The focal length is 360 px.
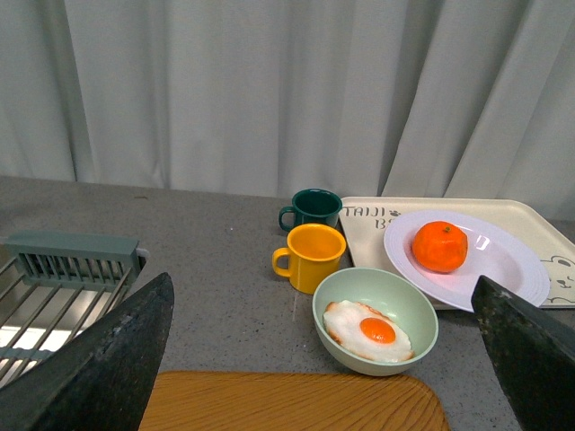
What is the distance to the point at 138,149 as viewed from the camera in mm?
648

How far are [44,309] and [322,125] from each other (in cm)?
50.3

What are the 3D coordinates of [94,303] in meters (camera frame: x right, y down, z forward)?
(-0.271, 0.117, 0.502)

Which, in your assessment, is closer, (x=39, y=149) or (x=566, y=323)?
(x=566, y=323)

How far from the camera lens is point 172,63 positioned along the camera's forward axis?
0.558 m

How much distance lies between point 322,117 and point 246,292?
0.315 metres

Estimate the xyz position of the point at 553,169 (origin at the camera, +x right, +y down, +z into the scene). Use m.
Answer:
(0.476, -0.092, 0.633)

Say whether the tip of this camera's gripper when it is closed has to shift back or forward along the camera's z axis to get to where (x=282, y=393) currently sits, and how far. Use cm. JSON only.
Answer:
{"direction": "forward", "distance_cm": 24.3}

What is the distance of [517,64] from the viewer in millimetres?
527

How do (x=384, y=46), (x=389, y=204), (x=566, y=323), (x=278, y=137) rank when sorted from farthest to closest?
1. (x=389, y=204)
2. (x=278, y=137)
3. (x=384, y=46)
4. (x=566, y=323)

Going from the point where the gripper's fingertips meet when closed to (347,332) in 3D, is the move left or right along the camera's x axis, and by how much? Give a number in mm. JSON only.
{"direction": "right", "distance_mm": 55}

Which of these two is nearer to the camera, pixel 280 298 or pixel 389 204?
pixel 280 298

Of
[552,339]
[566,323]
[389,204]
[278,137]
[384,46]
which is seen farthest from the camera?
[389,204]

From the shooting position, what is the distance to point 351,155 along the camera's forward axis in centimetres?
62.9

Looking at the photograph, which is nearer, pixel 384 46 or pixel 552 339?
pixel 552 339

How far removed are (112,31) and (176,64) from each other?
0.331 ft

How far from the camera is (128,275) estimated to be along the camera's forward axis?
536mm

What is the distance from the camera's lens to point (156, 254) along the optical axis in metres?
0.535

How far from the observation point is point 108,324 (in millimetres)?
75

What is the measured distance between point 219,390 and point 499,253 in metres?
0.468

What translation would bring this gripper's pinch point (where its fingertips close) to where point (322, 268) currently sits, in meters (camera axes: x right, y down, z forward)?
(0.034, 0.040, 0.345)

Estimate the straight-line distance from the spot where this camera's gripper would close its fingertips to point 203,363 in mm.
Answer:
325

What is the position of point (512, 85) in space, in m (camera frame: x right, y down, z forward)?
(0.347, -0.208, 0.547)

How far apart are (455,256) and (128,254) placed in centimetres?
46.6

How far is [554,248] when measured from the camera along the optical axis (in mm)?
595

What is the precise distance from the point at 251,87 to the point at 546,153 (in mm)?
520

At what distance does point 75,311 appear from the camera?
19.48 inches
